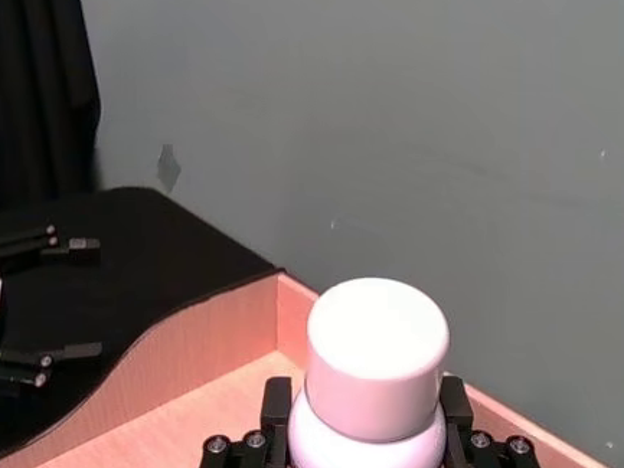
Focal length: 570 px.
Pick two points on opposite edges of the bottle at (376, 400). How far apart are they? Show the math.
Physical size ≈ 3.6 cm
Opposite edges: (295, 397), (438, 403)
Size in pixels = sqrt((438 - 295)^2 + (403 - 397)^2) = 143 px
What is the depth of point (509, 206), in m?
0.404
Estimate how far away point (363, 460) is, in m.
0.131
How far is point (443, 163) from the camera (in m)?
0.438
